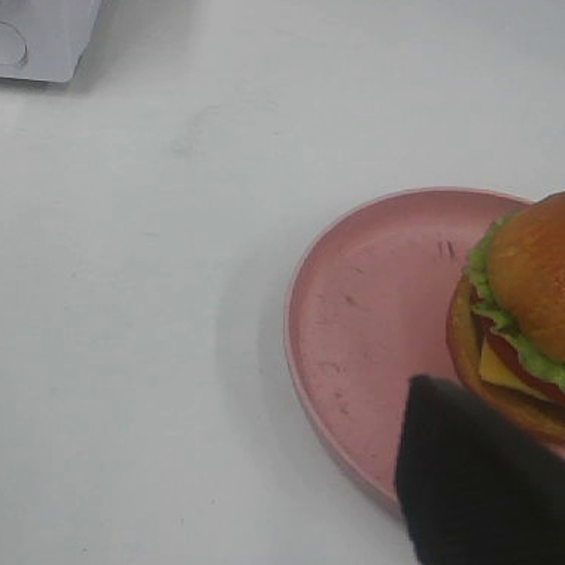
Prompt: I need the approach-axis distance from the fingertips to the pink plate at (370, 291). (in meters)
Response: 0.278

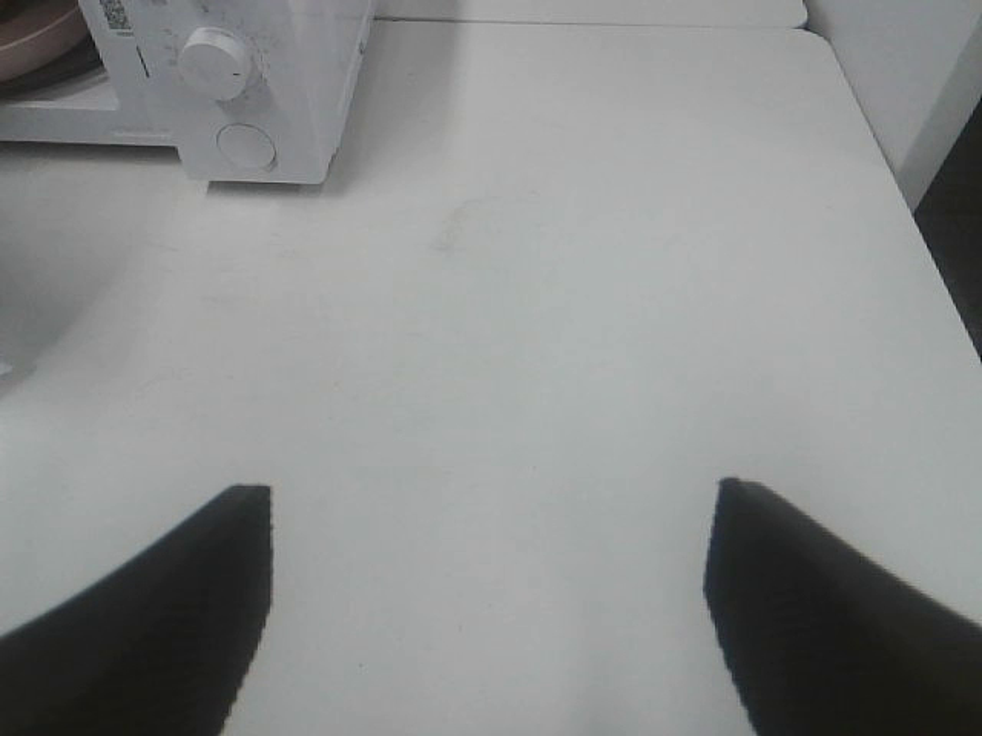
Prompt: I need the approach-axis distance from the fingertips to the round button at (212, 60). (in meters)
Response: 0.362

